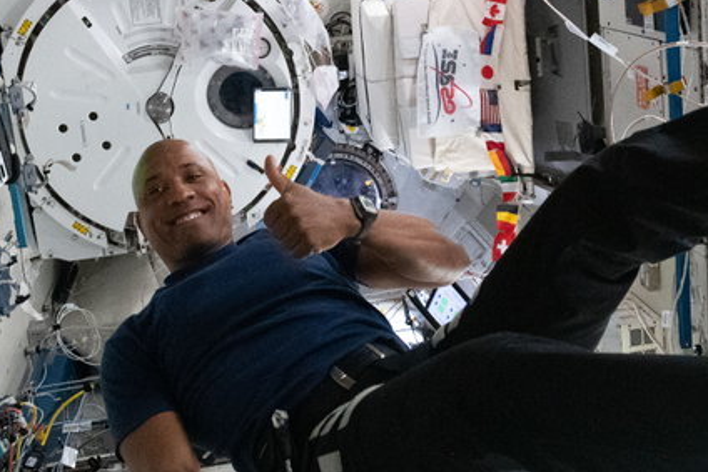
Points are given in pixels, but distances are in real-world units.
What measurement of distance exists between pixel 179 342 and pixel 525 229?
3.80 feet

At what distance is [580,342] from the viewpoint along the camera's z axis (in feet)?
7.62

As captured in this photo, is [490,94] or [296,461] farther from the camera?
[490,94]

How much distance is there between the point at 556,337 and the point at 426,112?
13.4ft

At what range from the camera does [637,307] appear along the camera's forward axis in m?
5.35

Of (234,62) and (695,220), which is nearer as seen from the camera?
(695,220)

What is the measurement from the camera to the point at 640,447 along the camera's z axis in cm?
170

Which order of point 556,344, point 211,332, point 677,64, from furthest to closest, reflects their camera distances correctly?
1. point 677,64
2. point 211,332
3. point 556,344

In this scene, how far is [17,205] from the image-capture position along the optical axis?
19.3 ft

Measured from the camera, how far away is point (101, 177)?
5.76 metres

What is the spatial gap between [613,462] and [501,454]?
26 centimetres

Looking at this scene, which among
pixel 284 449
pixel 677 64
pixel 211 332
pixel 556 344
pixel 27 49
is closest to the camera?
pixel 556 344

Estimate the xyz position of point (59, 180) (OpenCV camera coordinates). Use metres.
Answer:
(-1.67, -0.31, 5.76)

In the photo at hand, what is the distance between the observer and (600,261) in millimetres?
2130

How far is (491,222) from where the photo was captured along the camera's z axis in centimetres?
729

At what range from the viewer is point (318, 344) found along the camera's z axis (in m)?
2.73

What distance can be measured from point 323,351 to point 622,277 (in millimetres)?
844

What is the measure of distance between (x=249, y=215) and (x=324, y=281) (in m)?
3.02

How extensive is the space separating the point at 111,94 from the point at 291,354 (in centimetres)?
333

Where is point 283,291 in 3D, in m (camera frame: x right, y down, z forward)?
(-0.20, 0.15, 2.93)

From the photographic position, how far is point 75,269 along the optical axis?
736cm

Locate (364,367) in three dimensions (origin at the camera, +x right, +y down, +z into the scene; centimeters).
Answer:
(3, 33, 259)

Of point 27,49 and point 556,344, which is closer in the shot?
point 556,344
